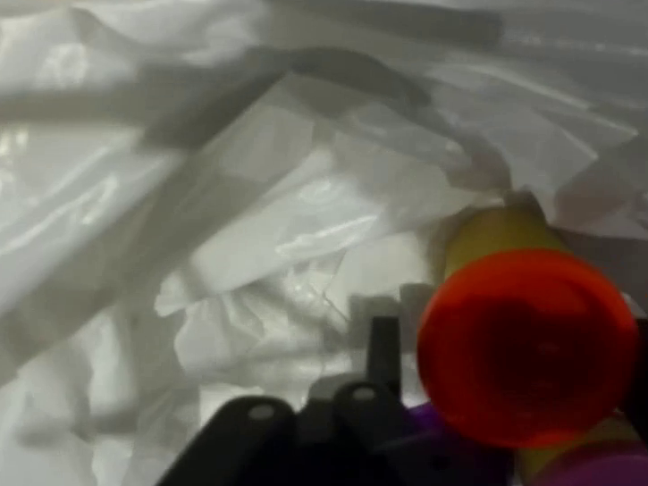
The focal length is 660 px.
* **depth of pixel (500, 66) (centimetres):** 12.2
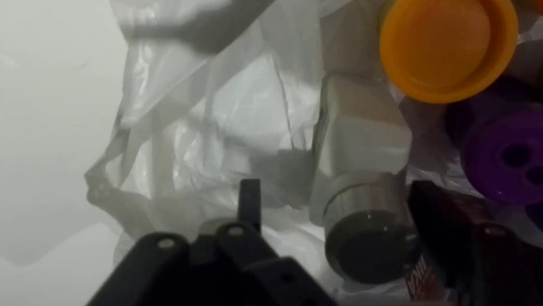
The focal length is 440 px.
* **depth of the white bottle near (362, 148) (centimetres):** 16.5
